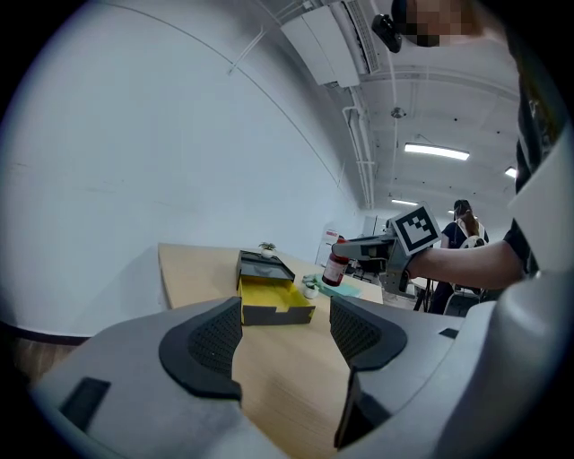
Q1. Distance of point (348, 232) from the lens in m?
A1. 4.18 m

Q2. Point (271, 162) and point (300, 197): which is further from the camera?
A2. Point (300, 197)

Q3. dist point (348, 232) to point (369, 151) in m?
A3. 2.58 m

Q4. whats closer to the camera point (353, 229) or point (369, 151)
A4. Point (369, 151)

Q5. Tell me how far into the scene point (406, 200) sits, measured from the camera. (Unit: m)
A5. 4.20 m

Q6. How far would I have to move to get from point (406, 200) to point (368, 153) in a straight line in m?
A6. 3.66 m

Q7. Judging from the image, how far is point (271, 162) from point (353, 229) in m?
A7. 4.43 m

